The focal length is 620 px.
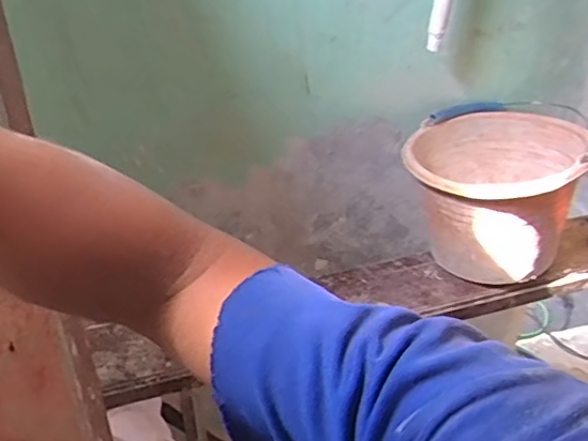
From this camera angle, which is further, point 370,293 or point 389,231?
point 389,231

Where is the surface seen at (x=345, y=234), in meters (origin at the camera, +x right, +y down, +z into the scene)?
(0.099, 0.028, 1.217)

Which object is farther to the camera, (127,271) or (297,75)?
(297,75)

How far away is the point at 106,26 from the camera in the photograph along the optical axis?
0.870 meters

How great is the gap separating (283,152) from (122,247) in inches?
30.60

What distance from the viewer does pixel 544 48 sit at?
1.035 meters

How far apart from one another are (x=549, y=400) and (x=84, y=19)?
80.3 cm

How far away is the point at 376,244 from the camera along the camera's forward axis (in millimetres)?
1243

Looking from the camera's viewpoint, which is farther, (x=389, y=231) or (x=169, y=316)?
(x=389, y=231)

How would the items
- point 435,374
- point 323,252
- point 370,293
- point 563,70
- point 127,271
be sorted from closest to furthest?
point 435,374
point 127,271
point 370,293
point 563,70
point 323,252

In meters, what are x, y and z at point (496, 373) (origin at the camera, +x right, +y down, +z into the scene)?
(0.085, 0.064, 0.268)

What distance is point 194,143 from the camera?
102.9 cm

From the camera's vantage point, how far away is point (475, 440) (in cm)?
24.4

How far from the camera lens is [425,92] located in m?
1.021

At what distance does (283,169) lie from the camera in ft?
3.605

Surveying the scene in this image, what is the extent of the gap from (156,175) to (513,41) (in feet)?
1.994

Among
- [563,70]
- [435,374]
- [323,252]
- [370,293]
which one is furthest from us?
[323,252]

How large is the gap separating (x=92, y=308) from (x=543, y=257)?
767mm

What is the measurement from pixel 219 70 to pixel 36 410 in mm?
570

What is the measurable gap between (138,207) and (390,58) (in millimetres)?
710

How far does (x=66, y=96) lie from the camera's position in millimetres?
926

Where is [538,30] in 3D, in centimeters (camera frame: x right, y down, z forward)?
(37.4, -29.2, 98.1)

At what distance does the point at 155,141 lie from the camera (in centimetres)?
100.8
